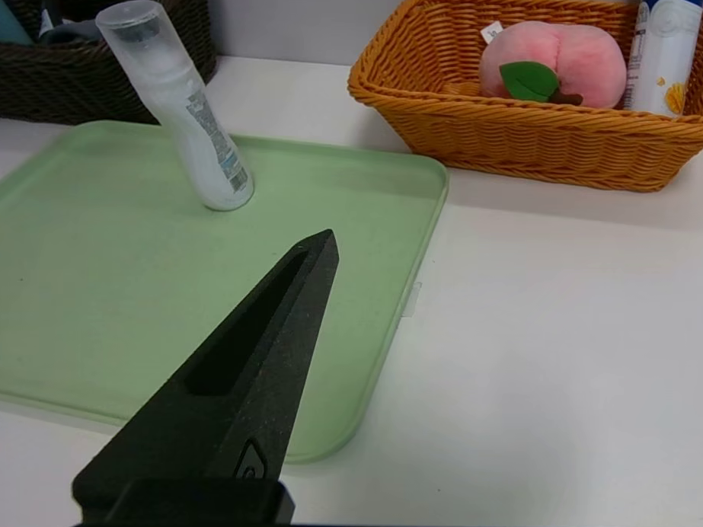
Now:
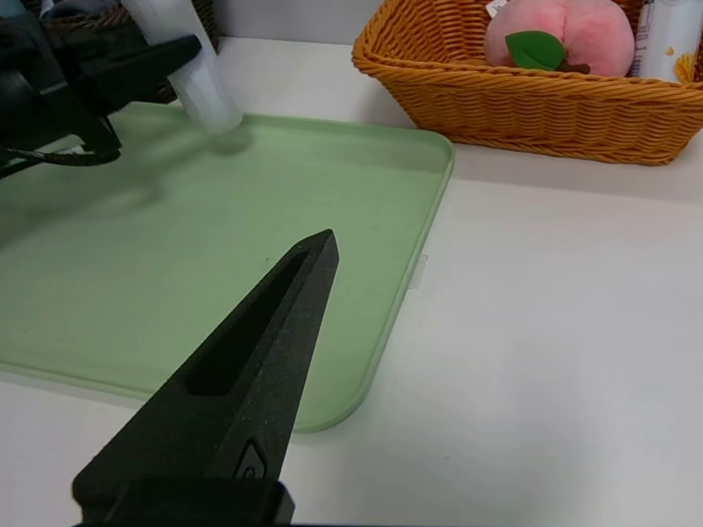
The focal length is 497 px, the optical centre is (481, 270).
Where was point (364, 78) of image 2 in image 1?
[360, 105]
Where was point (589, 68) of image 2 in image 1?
[581, 98]
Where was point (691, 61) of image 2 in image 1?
[681, 90]
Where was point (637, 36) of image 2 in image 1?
[629, 66]
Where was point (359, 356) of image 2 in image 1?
[353, 386]
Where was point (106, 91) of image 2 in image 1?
moved
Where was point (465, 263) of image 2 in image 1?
[459, 290]
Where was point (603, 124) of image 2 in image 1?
[595, 153]
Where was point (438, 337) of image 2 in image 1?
[432, 366]
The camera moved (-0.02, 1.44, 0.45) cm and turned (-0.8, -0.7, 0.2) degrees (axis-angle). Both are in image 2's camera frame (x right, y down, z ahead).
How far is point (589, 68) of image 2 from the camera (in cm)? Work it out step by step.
Same point in image 1: (581, 98)
Lens distortion: small
With the camera's turn undone = (581, 98) rotated by (0.8, 0.7, -0.2) degrees = (587, 89)
Disparity in y = 89 - 68 = 21 px
Pixels from centre = 89 - 270 = -181 px
Depth = (focal length * move down - pixels from centre * move ahead) / disparity = (497 * 1.44 - (-181) * 0.45) / 21 = (715.68 - (-81.45)) / 21 = 797.13 / 21 = 38.0 cm
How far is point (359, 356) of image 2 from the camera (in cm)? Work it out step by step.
Same point in image 1: (353, 386)
Lens distortion: small
With the camera's turn undone = (353, 386) rotated by (0.8, 0.7, -0.2) degrees = (360, 379)
Disparity in y = 379 - 356 = 23 px
Pixels from centre = 379 - 270 = 109 px
Depth = (focal length * move down - pixels from centre * move ahead) / disparity = (497 * 1.44 - 109 * 0.45) / 23 = (715.68 - 49.05) / 23 = 666.63 / 23 = 29.0 cm
